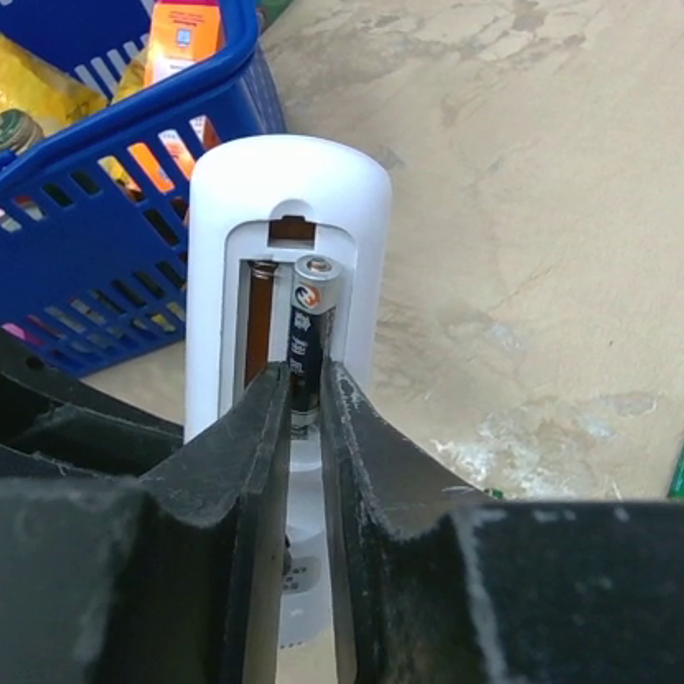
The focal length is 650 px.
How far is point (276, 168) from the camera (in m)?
0.136
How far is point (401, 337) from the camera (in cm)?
40.8
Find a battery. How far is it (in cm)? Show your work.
Location: (315, 272)
Endpoints: (305, 425), (318, 255)
Span in the image = √((318 - 305)² + (425 - 255)²) = 170 px
True span ≈ 3.9 cm
Depth = focal length · true span / span in the image = 650 · 3.9 / 170 = 14.9 cm
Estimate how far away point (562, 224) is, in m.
0.408
